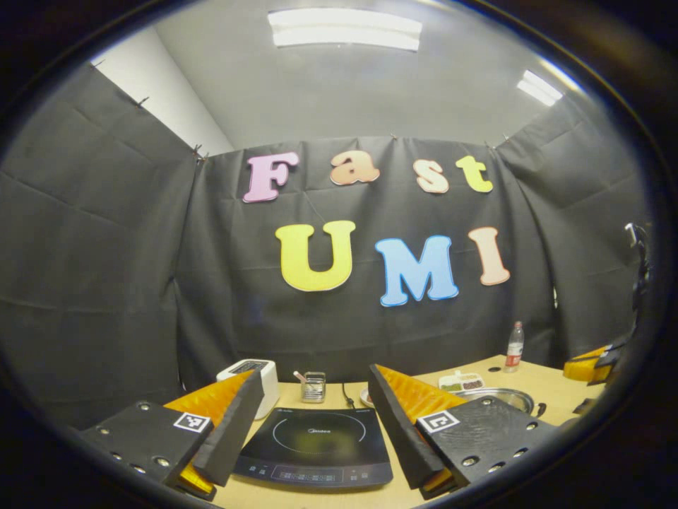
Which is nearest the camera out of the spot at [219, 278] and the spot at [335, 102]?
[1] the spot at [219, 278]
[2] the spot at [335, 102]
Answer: 1
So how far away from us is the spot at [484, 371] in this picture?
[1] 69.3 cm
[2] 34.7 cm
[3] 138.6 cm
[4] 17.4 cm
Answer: 1
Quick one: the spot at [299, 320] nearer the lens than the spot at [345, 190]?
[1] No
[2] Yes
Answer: 2
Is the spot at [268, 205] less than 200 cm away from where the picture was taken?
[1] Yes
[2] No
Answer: 1
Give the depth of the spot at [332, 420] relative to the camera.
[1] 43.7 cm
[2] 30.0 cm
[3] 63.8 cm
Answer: 1
